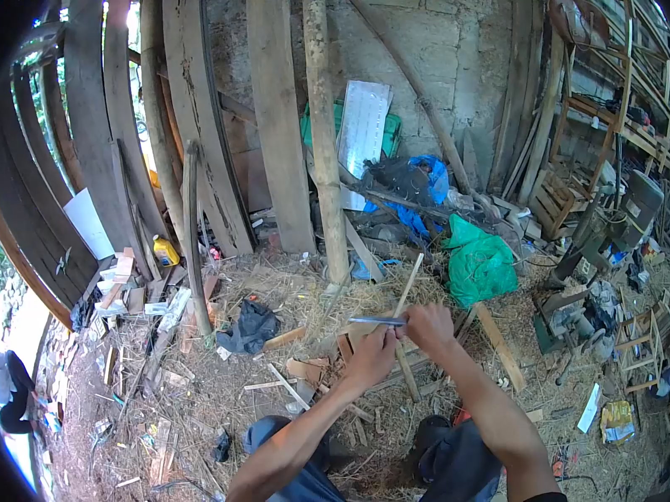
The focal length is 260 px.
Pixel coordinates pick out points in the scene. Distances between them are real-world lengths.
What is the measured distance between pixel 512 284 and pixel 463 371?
75.2 cm

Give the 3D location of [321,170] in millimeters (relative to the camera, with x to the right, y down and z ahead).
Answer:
(-50, -278, 862)

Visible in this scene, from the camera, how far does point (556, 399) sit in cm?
58.3

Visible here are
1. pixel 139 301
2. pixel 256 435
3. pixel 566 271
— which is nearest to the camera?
pixel 256 435

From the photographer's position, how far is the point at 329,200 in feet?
2.930

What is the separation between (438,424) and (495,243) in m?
0.724

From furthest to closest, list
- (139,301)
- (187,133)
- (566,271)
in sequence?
(139,301) → (187,133) → (566,271)

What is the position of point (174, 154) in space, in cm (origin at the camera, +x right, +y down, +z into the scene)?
(-92.2, -54.8, 118.7)

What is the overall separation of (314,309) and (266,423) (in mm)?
630

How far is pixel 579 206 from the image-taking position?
90.9 centimetres

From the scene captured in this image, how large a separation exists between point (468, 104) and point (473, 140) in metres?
0.224

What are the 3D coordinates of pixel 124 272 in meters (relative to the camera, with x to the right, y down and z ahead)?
(-1.124, 0.100, 1.025)

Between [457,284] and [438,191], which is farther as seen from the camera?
[438,191]

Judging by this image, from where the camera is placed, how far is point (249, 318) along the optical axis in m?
0.939

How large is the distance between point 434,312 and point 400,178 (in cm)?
80.2

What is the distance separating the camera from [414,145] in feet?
4.487

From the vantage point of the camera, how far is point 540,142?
106.8 cm

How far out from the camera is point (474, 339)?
80.0 cm

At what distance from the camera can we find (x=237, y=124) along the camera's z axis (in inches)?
50.24

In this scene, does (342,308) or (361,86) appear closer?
(342,308)

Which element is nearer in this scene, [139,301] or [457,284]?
[457,284]

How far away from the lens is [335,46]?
98.8 centimetres

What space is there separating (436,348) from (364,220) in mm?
953
